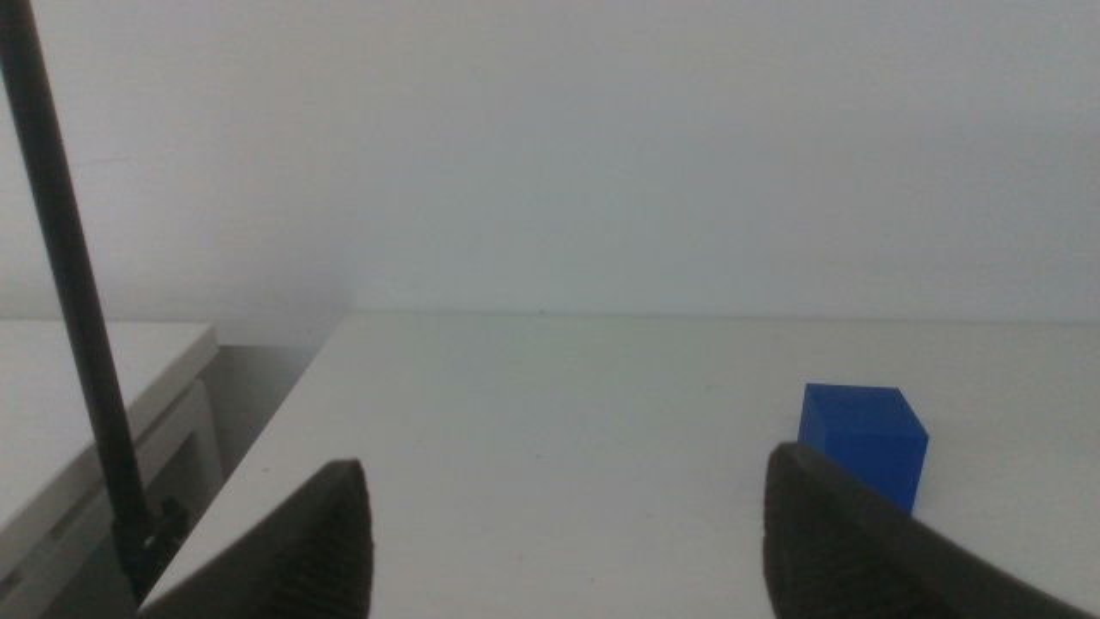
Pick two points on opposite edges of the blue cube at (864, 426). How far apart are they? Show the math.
Real span: about 7.1 cm
Opposite edges: (806, 386), (922, 465)
Span in the image = sqrt((922 - 806)^2 + (465 - 386)^2) = 140 px
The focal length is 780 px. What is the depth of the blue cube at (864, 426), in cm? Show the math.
Distance from the camera = focal length * real span / span in the image = 780 * 7.1 / 140 = 39.6 cm
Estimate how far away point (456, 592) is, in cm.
37.4
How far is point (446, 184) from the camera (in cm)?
63.2
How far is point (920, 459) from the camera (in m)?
0.39
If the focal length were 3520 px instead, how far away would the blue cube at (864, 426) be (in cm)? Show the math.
Distance from the camera = focal length * real span / span in the image = 3520 * 7.1 / 140 = 178.5 cm
